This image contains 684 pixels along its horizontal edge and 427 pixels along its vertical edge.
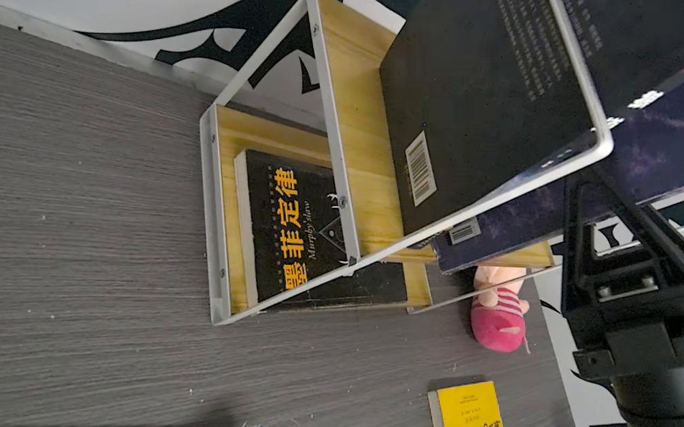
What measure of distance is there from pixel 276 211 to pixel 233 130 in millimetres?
93

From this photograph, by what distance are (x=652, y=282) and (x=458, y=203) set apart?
10.6 centimetres

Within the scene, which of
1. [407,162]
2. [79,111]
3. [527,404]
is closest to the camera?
[407,162]

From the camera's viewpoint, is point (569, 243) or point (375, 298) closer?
point (569, 243)

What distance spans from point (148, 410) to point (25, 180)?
0.638ft

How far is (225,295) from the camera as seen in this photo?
0.417 metres

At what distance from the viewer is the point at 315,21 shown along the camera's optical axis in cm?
34.2

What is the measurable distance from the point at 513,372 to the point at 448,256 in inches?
19.36

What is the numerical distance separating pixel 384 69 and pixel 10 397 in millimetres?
342

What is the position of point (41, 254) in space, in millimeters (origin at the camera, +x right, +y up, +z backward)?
(-228, -29, -360)

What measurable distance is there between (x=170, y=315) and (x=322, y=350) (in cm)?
17.1

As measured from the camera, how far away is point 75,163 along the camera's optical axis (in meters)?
0.397

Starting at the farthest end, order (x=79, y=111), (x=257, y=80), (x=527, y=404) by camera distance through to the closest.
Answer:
1. (x=527, y=404)
2. (x=257, y=80)
3. (x=79, y=111)

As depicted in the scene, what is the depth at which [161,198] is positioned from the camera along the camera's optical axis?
437 millimetres

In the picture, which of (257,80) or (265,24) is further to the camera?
(257,80)

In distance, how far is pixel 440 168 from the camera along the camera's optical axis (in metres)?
0.287

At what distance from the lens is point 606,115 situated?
0.625 feet

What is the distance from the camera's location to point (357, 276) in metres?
0.503

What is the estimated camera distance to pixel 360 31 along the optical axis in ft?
1.221

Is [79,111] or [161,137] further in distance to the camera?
[161,137]

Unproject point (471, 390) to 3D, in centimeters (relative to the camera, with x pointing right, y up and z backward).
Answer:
(18.2, -22.9, -63.3)

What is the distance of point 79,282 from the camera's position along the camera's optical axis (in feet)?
1.212

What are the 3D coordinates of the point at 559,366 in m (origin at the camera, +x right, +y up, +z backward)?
(0.443, -0.289, -0.917)
